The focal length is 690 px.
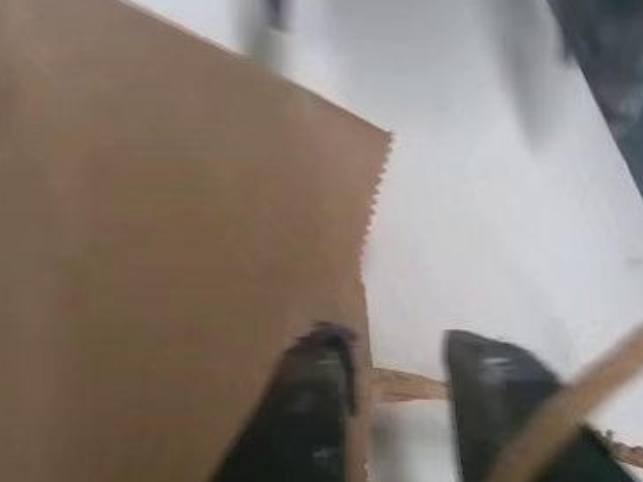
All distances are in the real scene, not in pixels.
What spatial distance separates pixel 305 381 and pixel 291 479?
16 mm

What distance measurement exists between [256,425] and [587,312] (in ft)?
0.357

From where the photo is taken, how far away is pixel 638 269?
16.7 cm

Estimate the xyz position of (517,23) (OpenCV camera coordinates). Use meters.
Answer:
(0.063, -0.070, 0.226)

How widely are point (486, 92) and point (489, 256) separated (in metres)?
0.063

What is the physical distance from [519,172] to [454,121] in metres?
0.025

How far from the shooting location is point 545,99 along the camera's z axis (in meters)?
0.205

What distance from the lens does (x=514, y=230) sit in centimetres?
17.4

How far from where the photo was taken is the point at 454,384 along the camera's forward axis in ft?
0.279

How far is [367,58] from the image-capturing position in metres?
0.215

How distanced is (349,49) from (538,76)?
0.058 metres

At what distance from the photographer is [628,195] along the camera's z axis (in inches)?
7.22

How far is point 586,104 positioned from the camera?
204mm

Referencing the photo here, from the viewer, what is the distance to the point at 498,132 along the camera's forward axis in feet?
0.646

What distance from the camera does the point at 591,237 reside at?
0.174 m

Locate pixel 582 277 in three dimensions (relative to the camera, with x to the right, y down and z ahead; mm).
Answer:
(63, 9, 165)

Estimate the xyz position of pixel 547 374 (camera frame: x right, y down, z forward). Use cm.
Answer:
(2.7, 1.6, 8.0)
